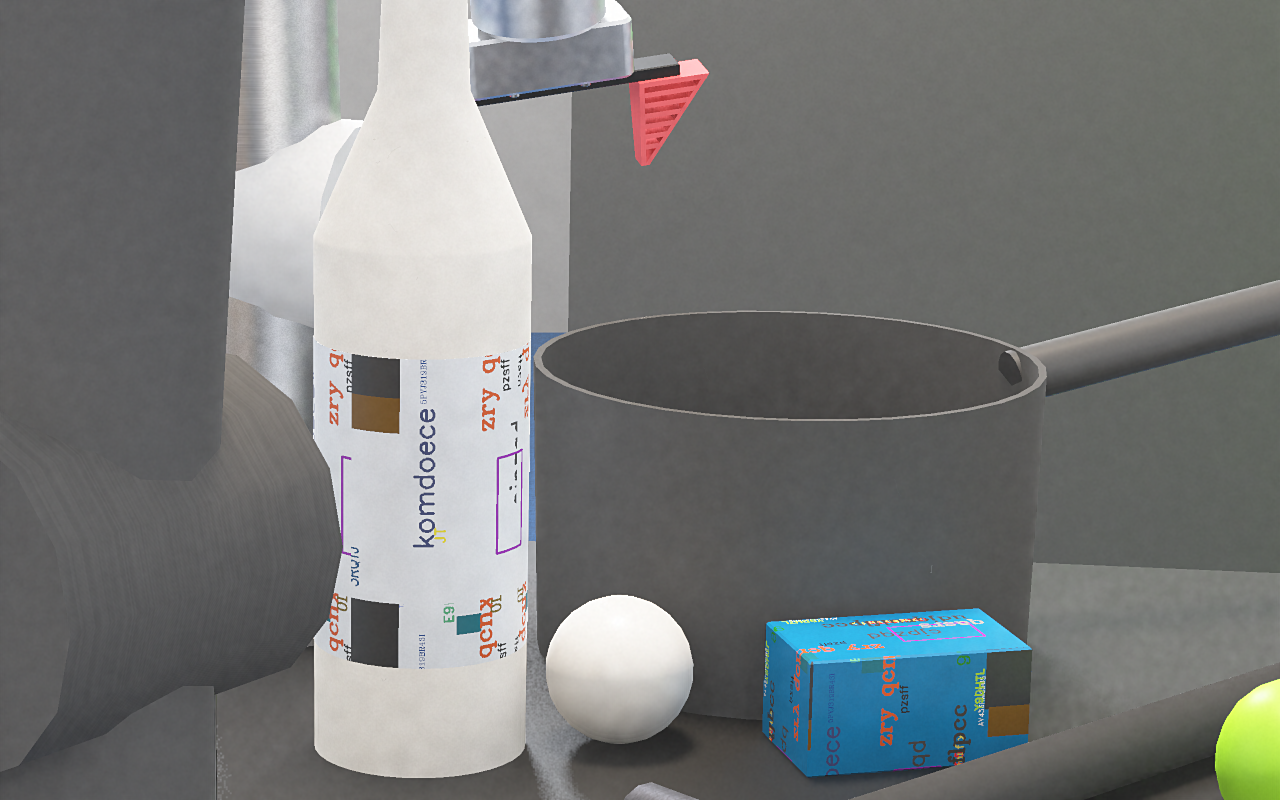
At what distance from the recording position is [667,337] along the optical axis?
142.8 cm

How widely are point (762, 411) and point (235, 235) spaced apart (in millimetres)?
251

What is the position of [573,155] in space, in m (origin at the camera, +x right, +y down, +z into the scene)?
(-0.060, -0.221, 3.110)

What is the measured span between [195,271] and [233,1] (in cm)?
7.1

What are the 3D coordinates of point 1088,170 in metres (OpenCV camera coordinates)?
(0.400, -0.205, 3.072)

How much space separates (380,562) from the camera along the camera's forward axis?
1.19 m

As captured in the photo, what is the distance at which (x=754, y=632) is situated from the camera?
4.159 ft

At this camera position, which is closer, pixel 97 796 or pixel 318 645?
pixel 97 796

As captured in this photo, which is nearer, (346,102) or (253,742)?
(253,742)

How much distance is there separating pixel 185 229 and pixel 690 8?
7.228ft

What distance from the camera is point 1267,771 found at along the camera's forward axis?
1.13 m

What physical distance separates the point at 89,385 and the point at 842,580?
0.43 meters

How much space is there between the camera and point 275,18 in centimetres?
130.9

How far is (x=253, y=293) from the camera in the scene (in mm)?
1332

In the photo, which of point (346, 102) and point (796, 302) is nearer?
point (796, 302)

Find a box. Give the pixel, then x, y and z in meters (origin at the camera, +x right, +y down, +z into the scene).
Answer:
(894, 691), at (0.090, 0.103, 1.215)

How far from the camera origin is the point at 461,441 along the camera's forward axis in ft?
3.88

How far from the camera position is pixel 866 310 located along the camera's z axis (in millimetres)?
3118
